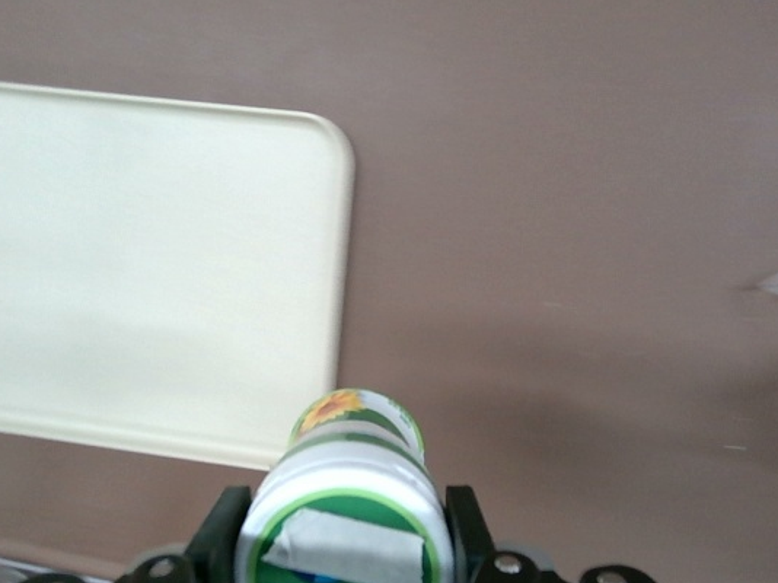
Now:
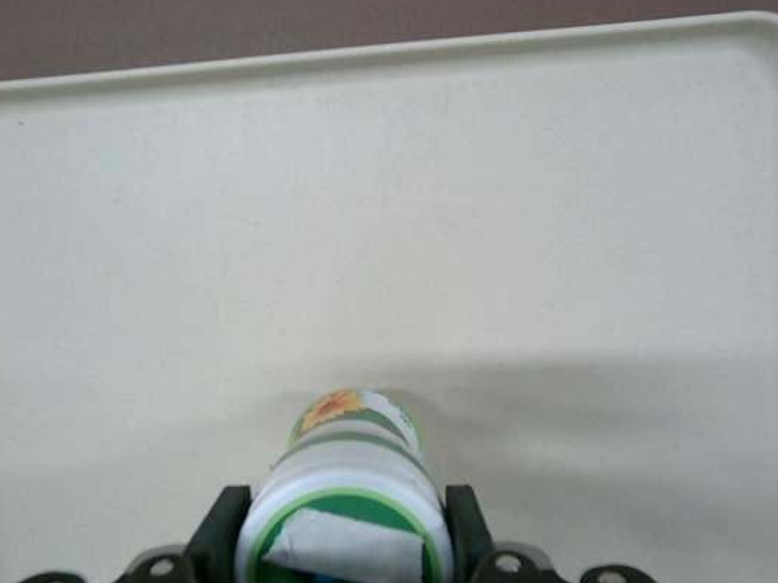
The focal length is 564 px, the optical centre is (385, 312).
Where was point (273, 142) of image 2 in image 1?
[46, 127]
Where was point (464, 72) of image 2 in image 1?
[154, 107]
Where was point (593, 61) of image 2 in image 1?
[226, 116]
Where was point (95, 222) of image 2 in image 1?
out of view
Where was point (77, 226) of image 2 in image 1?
out of view
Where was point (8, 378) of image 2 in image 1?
out of view
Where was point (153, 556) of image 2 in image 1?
on the gripper
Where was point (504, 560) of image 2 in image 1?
on the gripper
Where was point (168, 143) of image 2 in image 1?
out of view
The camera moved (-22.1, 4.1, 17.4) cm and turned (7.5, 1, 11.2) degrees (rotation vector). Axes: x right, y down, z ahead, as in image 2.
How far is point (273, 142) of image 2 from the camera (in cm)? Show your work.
In image 1: (46, 127)
Lens distortion: small
Without the rotation = (46, 127) rotated by (-7.5, -1, -11.2) degrees = (19, 272)
Shift in x = 19 - 273 = -254 px
Pixels from centre = 19 - 385 = -366 px
Depth = (focal length * move right - pixels from centre * move ahead) / shift = (564 * (-22.1) - (-366) * 17.4) / (-254) = (-12464.4 - (-6368.4)) / (-254) = -6096 / (-254) = 24.0 cm
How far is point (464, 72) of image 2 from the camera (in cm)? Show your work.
In image 1: (154, 107)
Lens distortion: small
Without the rotation = (154, 107) rotated by (-7.5, -1, -11.2) degrees = (123, 233)
Shift in x = 123 - 464 = -341 px
Pixels from centre = 123 - 385 = -262 px
Depth = (focal length * move right - pixels from centre * move ahead) / shift = (564 * (-22.1) - (-262) * 17.4) / (-341) = (-12464.4 - (-4558.8)) / (-341) = -7905.6 / (-341) = 23.2 cm
